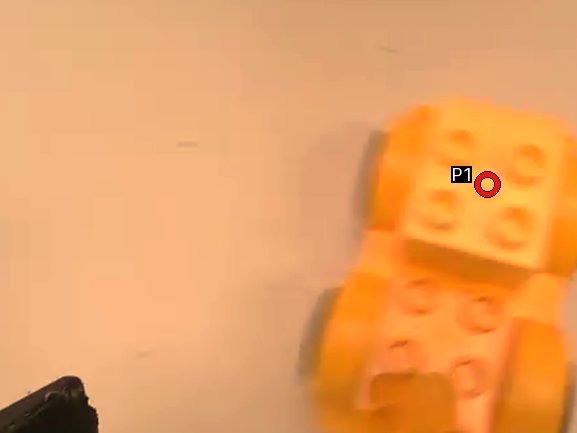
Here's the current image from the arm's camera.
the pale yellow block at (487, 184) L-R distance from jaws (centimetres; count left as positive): -3.5
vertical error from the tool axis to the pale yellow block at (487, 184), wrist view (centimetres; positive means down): -2.8
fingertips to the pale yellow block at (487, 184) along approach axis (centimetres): 4.3
